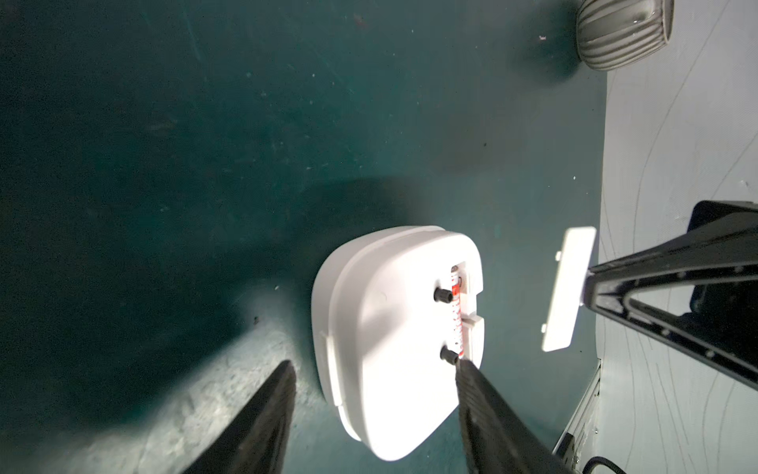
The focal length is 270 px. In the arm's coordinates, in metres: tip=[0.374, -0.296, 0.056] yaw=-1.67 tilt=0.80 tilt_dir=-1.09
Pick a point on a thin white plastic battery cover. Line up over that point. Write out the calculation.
Thin white plastic battery cover: at (568, 288)
Where the gripper would land: (371, 376)
Offset right in the picture: about 0.088 m
Offset up in the picture: about 0.022 m
Picture right, in the arm's axes = (cos(yaw), sin(yaw)) = (cos(-1.67), sin(-1.67)) = (-0.099, -0.995)
Picture up, in the arm's axes = (-sin(yaw), cos(yaw)) = (0.995, -0.099)
Move = offset right * picture right + offset up * picture up = 0.088 * (-0.099, -0.995) + 0.022 * (0.995, -0.099) = (0.013, -0.090) m
New position = tip + move = (0.374, -0.296) + (0.013, -0.090) = (0.387, -0.386) m
Distance to move = sqrt(0.013^2 + (-0.090)^2) = 0.091 m
Lined up already (within 0.02 m)? 0.091 >= 0.02, so no
